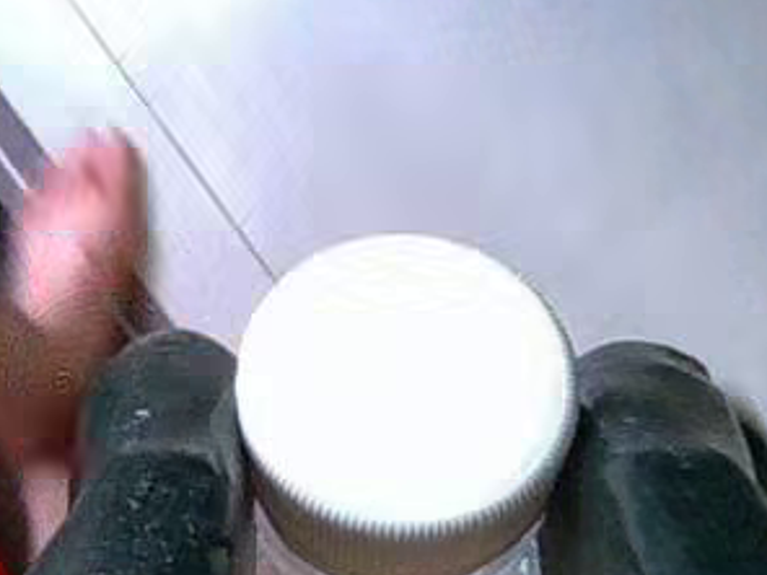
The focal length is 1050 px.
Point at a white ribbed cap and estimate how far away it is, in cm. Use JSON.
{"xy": [408, 413], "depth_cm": 8.4}
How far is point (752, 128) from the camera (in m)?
0.67
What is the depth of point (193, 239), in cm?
77.2
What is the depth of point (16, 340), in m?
0.60
